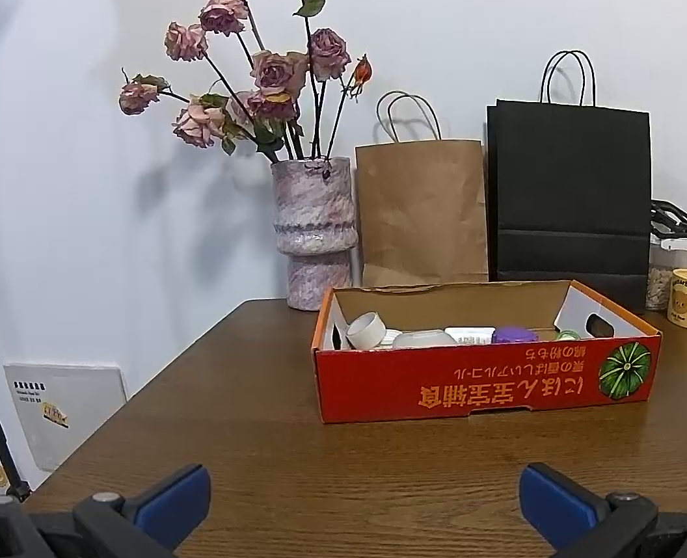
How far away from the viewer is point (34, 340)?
1045mm

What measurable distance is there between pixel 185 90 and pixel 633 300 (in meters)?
0.88

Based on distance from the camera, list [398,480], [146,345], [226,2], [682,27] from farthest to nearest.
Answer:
[146,345] > [682,27] > [226,2] > [398,480]

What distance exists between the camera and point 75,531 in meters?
0.08

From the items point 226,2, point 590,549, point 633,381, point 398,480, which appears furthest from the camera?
point 226,2

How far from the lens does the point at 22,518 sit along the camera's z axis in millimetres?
70

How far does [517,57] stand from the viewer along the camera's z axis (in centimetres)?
74.6

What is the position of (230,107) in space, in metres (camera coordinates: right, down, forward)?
(-0.195, -0.300, 0.791)

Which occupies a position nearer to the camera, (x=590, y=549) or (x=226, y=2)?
(x=590, y=549)

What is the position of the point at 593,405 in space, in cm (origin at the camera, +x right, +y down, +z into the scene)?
(24.0, 11.6, 40.9)

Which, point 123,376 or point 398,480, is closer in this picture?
point 398,480

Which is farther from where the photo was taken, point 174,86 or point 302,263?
point 174,86

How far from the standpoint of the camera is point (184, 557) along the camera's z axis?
257mm

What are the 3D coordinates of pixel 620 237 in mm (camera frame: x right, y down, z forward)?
(430, -77, 670)

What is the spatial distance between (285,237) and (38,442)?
0.98m

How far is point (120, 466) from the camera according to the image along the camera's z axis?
0.36 metres

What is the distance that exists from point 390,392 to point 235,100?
534mm

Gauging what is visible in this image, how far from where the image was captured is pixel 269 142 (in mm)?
731

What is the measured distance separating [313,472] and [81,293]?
86.8cm

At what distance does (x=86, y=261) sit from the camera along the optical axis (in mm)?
969

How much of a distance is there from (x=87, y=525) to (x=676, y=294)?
0.79m

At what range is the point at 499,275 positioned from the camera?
0.72 metres

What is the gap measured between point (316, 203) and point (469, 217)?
0.791ft
